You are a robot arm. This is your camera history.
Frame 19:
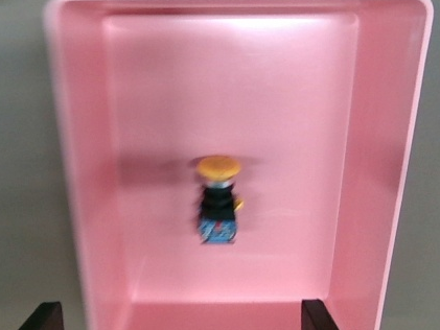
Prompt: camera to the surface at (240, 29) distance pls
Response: About 34.4 centimetres.

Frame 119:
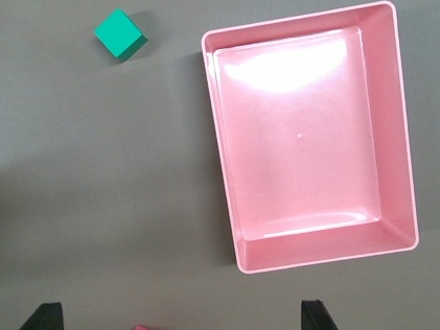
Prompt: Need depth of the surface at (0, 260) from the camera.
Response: About 65.8 centimetres.

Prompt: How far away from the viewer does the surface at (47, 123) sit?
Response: About 62.1 centimetres.

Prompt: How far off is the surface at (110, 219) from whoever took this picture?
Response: About 64.4 centimetres.

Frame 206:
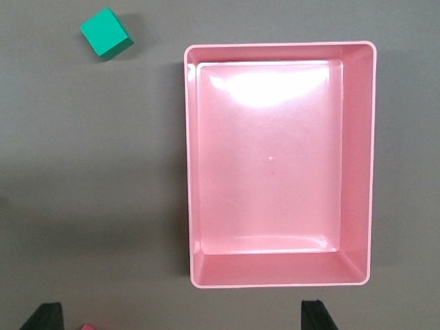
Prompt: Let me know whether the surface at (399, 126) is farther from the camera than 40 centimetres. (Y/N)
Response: Y.

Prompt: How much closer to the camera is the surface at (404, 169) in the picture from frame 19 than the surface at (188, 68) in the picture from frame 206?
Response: 23.4 centimetres.

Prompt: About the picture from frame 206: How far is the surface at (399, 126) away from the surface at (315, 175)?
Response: About 14.8 centimetres.

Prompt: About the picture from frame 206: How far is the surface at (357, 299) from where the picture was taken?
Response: About 66.0 centimetres.

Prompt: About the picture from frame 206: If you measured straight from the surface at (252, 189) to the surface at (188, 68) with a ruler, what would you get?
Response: About 21.5 centimetres.

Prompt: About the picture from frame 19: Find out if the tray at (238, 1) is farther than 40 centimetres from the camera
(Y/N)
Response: N.

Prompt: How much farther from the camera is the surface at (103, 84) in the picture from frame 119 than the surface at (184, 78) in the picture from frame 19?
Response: 25.1 centimetres.

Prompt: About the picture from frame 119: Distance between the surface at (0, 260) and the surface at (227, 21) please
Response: About 53.0 centimetres.

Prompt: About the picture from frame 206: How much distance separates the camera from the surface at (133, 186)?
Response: About 63.0 centimetres.

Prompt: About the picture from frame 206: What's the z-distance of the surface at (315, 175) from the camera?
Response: About 62.7 centimetres.

